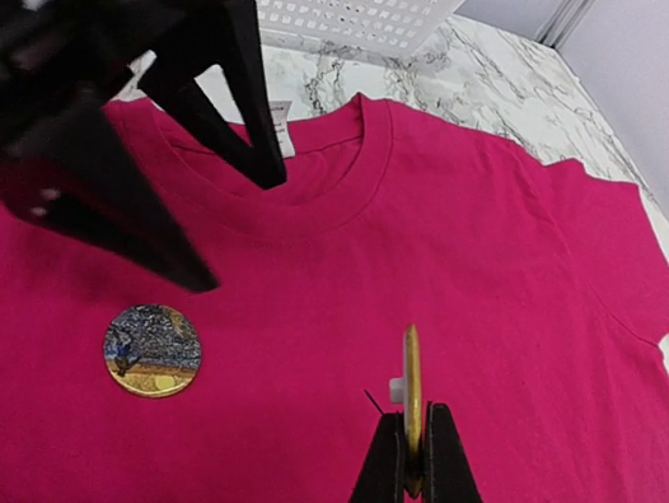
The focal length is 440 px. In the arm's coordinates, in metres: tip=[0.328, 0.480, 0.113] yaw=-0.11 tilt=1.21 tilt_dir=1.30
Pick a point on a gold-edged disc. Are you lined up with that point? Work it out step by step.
Gold-edged disc: pixel (413, 373)
Spot straight below the gripper: (309, 473)
Gap right in the picture ≈ -0.004 m
Gap up in the picture ≈ 0.009 m
Picture right, in the arm's axes = (cos(yaw), sin(yaw)) = (cos(-0.11), sin(-0.11)) = (0.994, -0.110)
Picture up, in the arm's axes = (-sin(yaw), cos(yaw)) = (0.110, 0.994)
Move = gap right × picture right + gap up × picture up = -0.004 × (0.994, -0.110) + 0.009 × (0.110, 0.994) = (-0.003, 0.009) m
Goal = tip + move = (0.328, 0.480) + (-0.003, 0.009) = (0.325, 0.489) m
Length of the move = √((-0.003)² + 0.009²) = 0.009 m
Lined up (within 0.02 m)? 0.009 < 0.02, so yes
